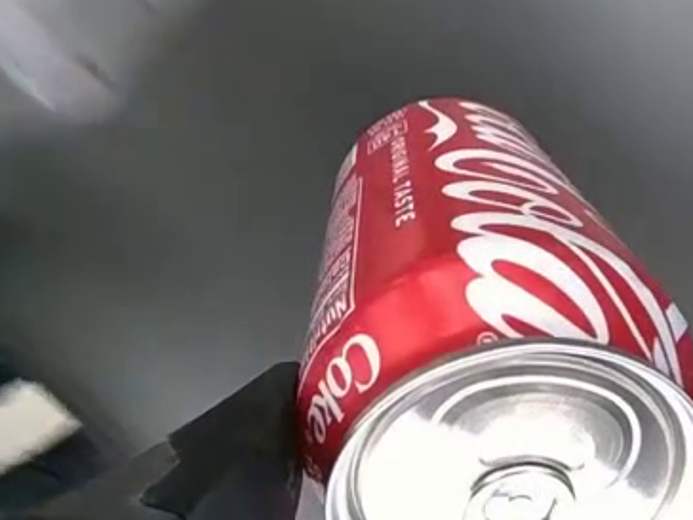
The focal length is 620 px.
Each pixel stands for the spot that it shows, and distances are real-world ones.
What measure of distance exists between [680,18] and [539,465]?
0.21m

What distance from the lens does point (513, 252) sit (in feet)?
0.27

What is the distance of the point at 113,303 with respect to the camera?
0.33 metres

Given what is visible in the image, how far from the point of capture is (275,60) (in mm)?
274

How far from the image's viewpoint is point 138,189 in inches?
12.26

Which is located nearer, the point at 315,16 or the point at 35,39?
the point at 315,16

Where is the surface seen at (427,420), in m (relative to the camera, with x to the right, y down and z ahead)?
(0.011, 0.021, 0.080)

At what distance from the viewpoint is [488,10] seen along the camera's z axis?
24.3cm

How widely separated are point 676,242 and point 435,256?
0.20m

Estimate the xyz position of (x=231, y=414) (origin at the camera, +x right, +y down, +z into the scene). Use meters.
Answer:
(-0.015, 0.021, 0.084)

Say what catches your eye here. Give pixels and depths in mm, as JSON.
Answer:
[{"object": "red can", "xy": [497, 389], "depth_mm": 78}]

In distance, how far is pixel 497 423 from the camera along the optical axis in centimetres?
8.0

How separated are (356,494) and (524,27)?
0.688ft

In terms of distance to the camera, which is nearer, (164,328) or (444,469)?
(444,469)

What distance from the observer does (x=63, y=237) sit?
1.091ft

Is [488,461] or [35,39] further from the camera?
[35,39]

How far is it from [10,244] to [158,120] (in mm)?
115

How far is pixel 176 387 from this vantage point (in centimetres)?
33.6
